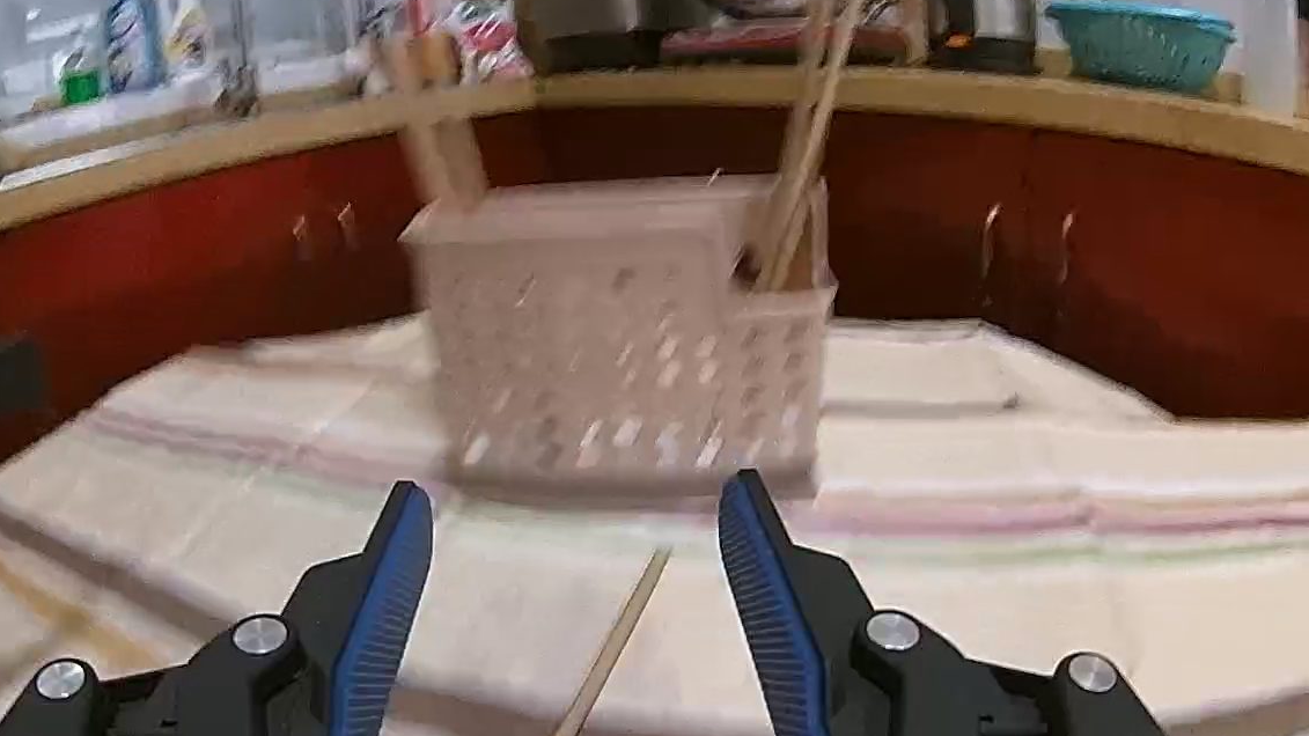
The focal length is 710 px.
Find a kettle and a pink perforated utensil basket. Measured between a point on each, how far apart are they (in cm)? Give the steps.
Kettle: pixel (978, 5), depth: about 67.0 cm
Pink perforated utensil basket: pixel (605, 350), depth: about 31.0 cm
Difference across the image: about 59.3 cm
Depth difference = 67.0 - 31.0 = 36.0 cm
Total distance = sqrt(difference across the image^2 + depth difference^2) = sqrt(59.3^2 + 36.0^2) = 69.4 cm
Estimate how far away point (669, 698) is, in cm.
23.2
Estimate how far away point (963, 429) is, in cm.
36.8
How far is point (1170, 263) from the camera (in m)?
0.47
